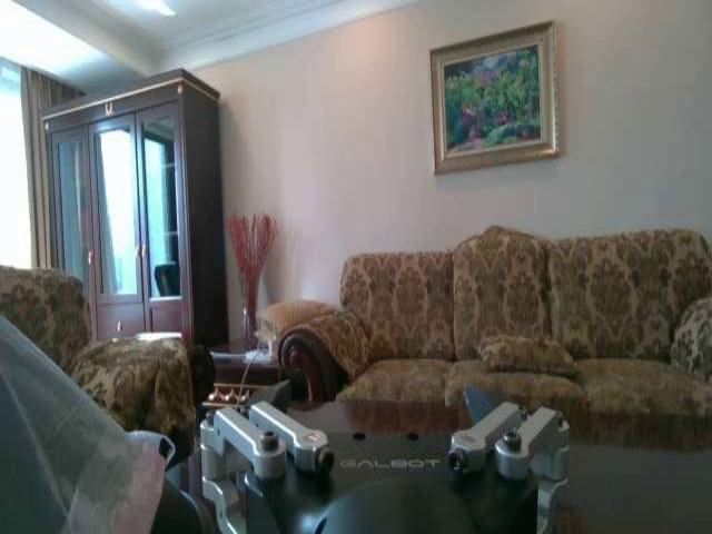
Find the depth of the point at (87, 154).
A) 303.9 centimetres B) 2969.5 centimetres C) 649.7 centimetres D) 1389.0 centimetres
A)
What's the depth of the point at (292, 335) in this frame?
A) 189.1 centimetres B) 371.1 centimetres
A)
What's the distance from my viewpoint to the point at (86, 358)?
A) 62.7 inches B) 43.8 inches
A)
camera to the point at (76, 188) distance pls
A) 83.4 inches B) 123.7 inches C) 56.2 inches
B)
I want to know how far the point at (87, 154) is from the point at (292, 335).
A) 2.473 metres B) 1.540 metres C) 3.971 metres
A)
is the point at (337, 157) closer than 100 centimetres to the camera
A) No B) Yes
A)
